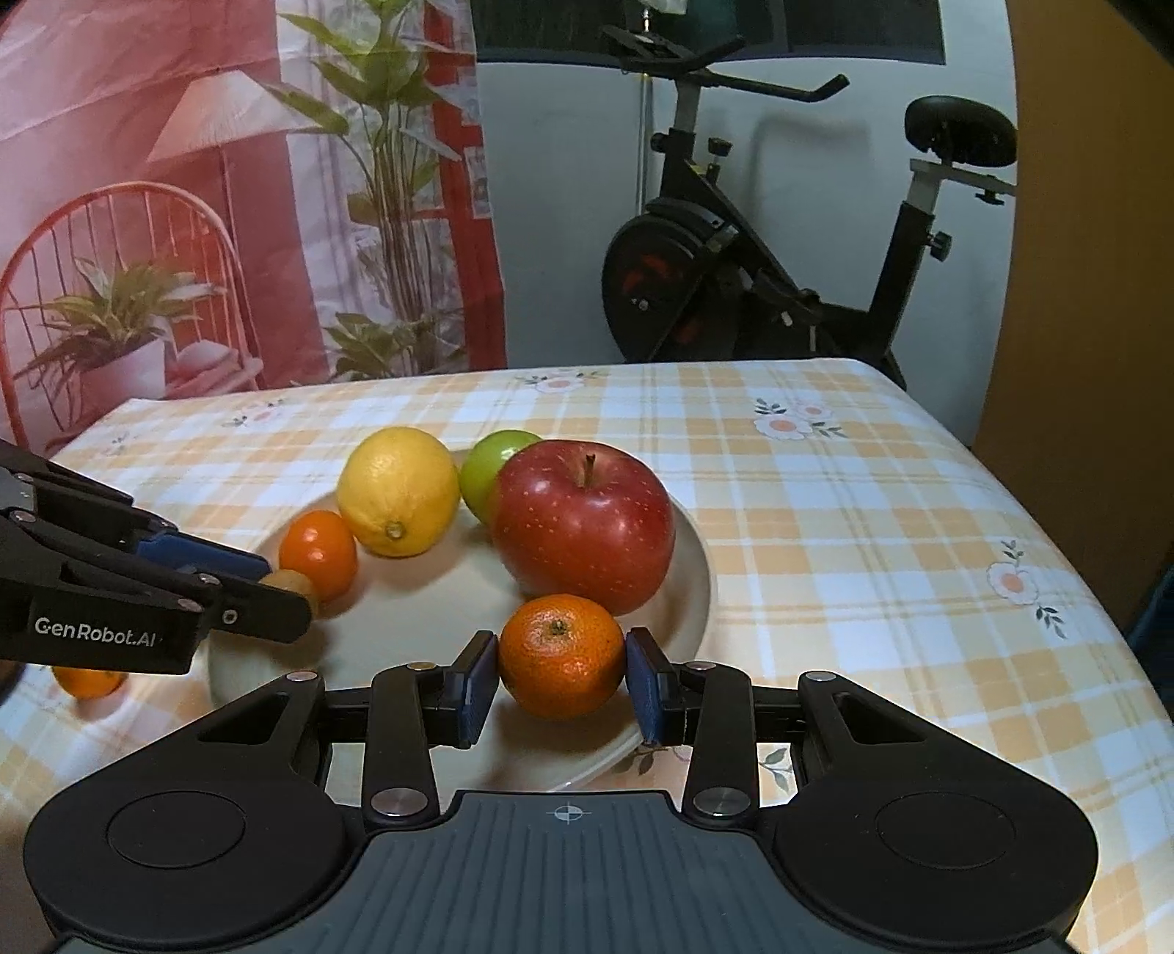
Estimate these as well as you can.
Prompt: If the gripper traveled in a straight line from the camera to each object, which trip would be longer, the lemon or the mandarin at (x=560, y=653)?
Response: the lemon

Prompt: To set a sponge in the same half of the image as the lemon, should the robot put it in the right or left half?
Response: left

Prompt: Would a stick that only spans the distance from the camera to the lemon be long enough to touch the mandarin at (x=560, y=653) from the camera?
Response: yes

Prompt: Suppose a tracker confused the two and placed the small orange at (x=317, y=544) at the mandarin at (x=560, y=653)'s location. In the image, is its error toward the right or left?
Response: right

